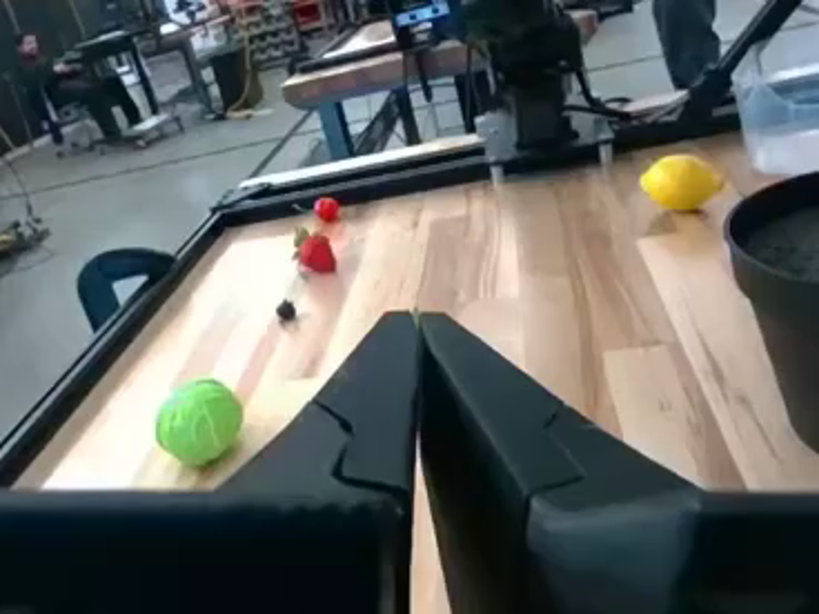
If you scanned the image starting at its left edge, which would you reach last, the lemon at column 679, row 183 or the strawberry at column 314, row 254?
The lemon
Horizontally speaking, is the small red fruit at column 328, row 208 between the lemon at column 679, row 183 and the right edge of the image?
No
